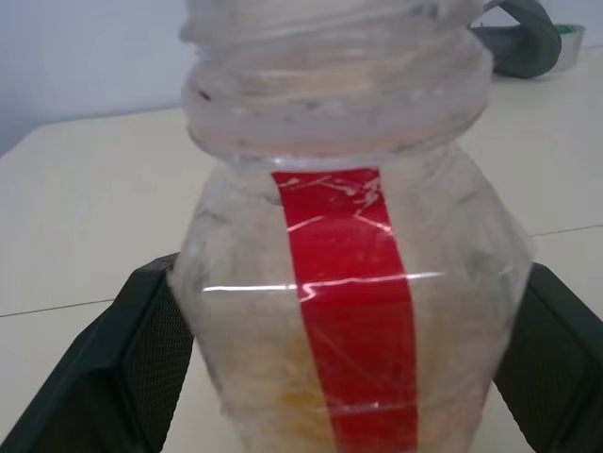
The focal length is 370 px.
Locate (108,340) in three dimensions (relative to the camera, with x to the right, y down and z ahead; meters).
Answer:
(-0.032, 0.018, 0.060)

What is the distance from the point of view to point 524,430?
2.92 inches

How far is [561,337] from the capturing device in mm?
64

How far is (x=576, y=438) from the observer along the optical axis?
6.3 centimetres

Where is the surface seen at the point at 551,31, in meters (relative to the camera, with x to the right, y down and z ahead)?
(0.284, -0.227, 0.429)

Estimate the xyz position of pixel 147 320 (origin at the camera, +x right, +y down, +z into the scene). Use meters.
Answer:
(-0.028, 0.016, 0.065)

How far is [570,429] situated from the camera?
6.3cm

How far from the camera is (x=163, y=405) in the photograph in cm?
7.0

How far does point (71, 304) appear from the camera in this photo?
0.756ft

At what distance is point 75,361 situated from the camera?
0.058 metres

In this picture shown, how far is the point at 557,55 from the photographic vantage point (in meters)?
0.445

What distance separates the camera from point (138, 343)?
6.2 cm
